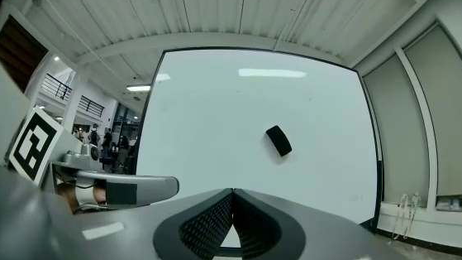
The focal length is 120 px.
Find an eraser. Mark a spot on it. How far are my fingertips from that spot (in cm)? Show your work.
Where the fingertips would meet: at (229, 191), depth ≈ 10.7 cm
Eraser: at (279, 141), depth ≈ 42.0 cm
Ahead = object depth − fingertip depth = 42.0 − 10.7 = 31.3 cm
Right of the fingertips ≈ 15.6 cm
Down from the fingertips ≈ -2.4 cm
Total distance = √(ahead² + right² + down²) = √(31.3² + 15.6² + (-2.4)²) = 35.1 cm
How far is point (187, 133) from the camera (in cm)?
43.2
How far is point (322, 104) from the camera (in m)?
0.470
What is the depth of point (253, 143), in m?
0.433
